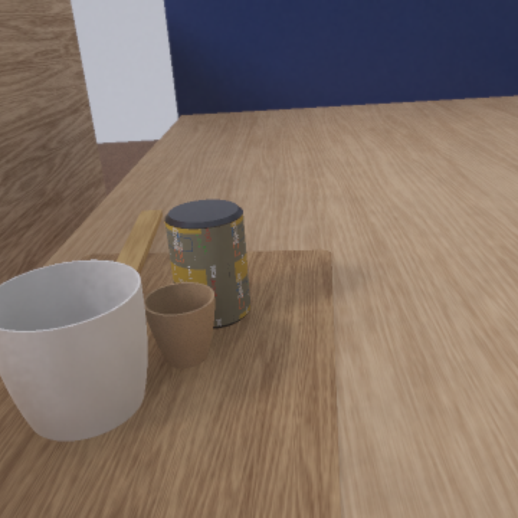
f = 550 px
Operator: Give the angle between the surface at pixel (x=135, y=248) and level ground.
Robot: 1°
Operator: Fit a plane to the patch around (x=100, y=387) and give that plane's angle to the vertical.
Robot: 7°
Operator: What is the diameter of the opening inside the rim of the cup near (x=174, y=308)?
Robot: 0.056 meters
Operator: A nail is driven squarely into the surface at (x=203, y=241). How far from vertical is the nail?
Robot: 90°
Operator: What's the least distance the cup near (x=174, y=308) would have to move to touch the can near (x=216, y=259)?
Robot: 0.013 meters
